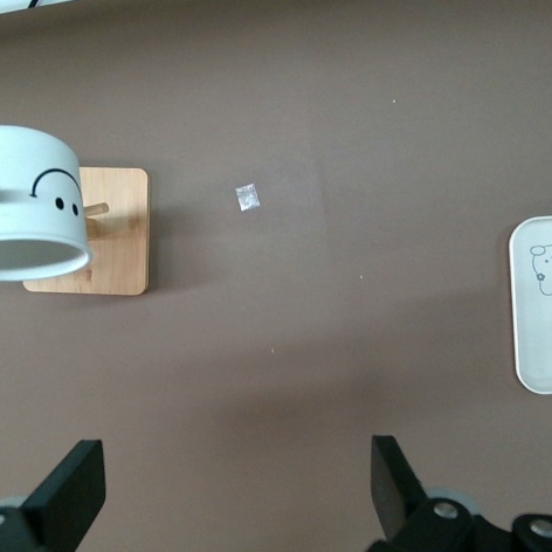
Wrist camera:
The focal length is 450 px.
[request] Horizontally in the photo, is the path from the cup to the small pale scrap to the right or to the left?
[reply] right
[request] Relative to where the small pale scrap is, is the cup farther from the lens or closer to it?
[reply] closer
